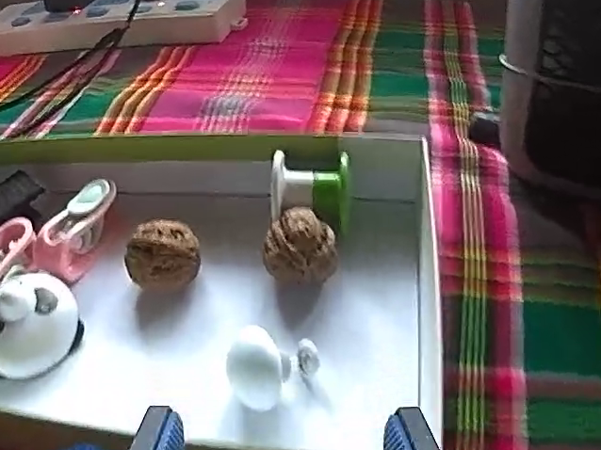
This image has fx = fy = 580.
gripper opening for the walnut seen at (x=300, y=250) ... 0.027 m
more distant: the power strip seen at (x=201, y=12) or the spool seen at (x=321, y=191) ... the power strip
